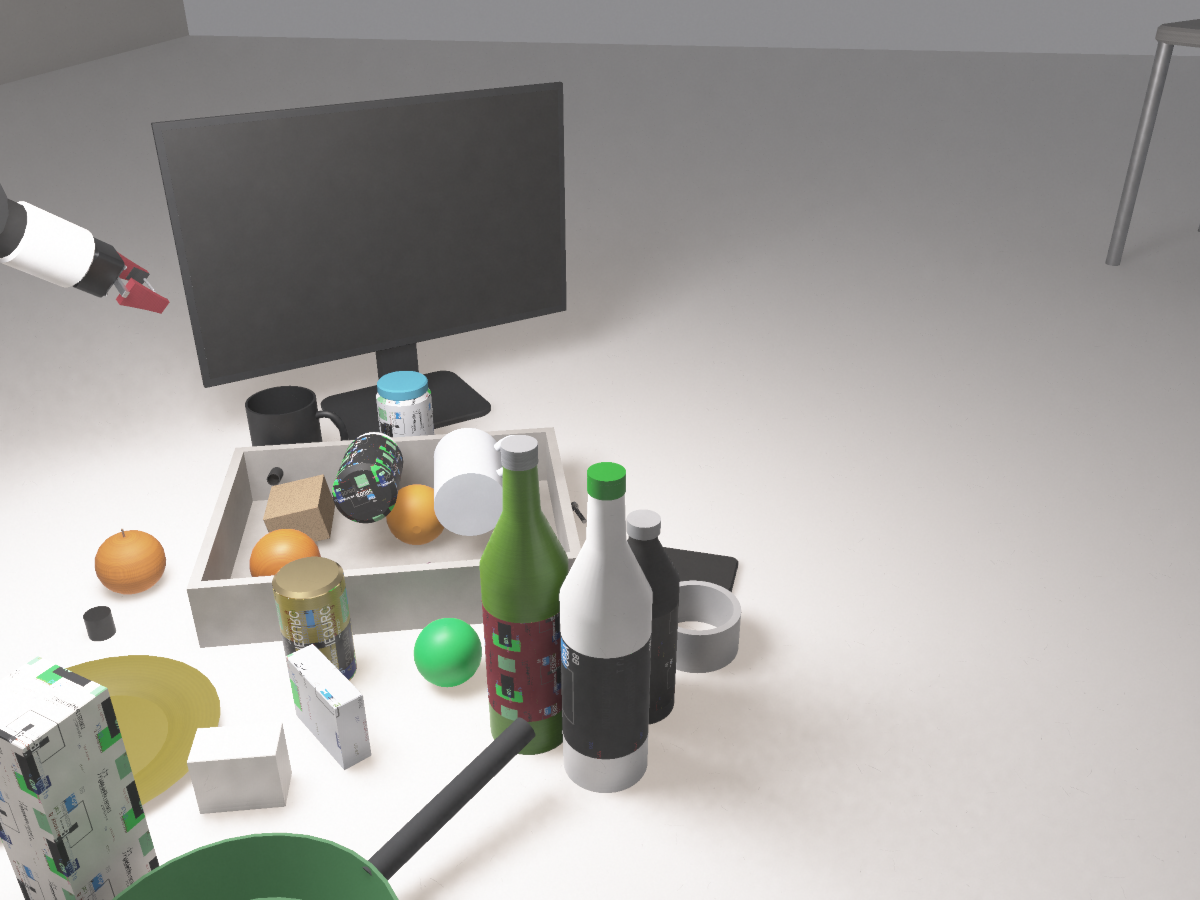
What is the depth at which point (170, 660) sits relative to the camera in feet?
3.423

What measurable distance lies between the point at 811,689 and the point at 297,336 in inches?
32.97

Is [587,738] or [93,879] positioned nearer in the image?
[93,879]

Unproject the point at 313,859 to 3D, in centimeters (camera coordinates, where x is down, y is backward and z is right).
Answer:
(31.7, -80.9, -22.2)

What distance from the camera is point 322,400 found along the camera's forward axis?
1.574m

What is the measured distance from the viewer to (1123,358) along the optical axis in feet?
5.701

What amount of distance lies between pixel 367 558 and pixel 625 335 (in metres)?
0.757

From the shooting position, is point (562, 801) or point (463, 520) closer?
point (562, 801)

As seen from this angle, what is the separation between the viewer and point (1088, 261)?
7.151 feet

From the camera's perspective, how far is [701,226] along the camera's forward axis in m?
2.399

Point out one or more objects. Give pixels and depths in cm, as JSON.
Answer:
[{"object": "monitor", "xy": [367, 233], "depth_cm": 142.1}, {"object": "jar", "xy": [368, 478], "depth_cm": 115.2}]

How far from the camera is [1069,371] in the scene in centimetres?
169.2

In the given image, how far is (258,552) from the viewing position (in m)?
1.117

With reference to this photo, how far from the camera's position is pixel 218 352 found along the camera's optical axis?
1.382 meters

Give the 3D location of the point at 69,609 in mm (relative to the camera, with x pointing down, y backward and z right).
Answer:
(174, -1139, -578)

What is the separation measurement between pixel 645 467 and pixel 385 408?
0.353m

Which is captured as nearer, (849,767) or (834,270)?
(849,767)

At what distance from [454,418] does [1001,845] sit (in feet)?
3.062
